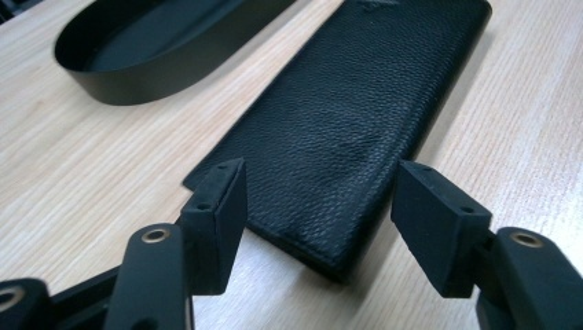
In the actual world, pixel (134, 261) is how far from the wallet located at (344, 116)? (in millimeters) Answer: 117mm.
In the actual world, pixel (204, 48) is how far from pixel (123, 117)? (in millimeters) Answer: 78mm.
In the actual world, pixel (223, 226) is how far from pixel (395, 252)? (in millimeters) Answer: 82mm.
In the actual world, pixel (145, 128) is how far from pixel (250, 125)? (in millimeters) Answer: 87mm.
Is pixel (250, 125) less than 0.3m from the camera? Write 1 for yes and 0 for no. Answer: 1
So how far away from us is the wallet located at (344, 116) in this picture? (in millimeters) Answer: 150mm.
